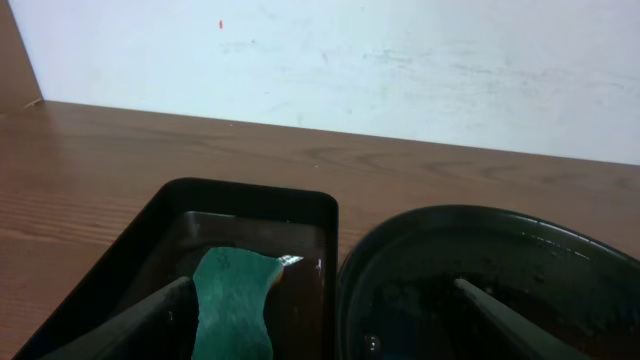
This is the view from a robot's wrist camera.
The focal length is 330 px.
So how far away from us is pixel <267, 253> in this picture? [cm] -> Its depth is about 32.9 cm.
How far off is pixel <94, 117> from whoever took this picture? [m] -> The depth is 0.562 m.
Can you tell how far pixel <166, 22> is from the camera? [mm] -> I'd say 516 mm.
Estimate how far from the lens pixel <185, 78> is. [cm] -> Close to 56.3 cm.
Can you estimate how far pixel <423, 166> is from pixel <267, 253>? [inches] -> Straight line: 12.1 in.
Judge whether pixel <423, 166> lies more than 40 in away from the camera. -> No.
